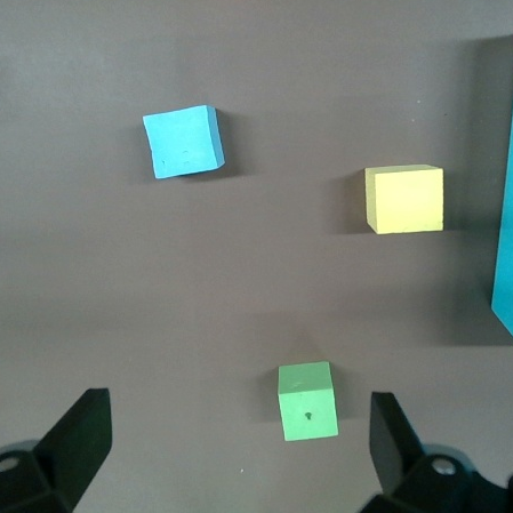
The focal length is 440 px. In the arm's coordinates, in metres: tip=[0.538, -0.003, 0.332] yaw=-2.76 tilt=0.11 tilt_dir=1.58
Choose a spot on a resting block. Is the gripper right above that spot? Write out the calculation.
Resting block: at (185, 144)
Where the gripper would land: (272, 227)
Offset right in the image ≈ -0.080 m
Offset up in the image ≈ 0.093 m
Image right, in the arm's axes = (cos(yaw), sin(yaw)) = (cos(-2.76), sin(-2.76)) = (-0.928, -0.372)
Image up, in the arm's axes = (-sin(yaw), cos(yaw)) = (0.372, -0.928)
Move = offset right × image right + offset up × image up = -0.080 × (-0.928, -0.372) + 0.093 × (0.372, -0.928) = (0.109, -0.057) m
Target = tip + move = (0.538, -0.003) + (0.109, -0.057) = (0.647, -0.060) m
Length of the move = √(0.109² + (-0.057)²) = 0.123 m
Lined up (within 0.02 m)? 0.123 ≥ 0.02, so no
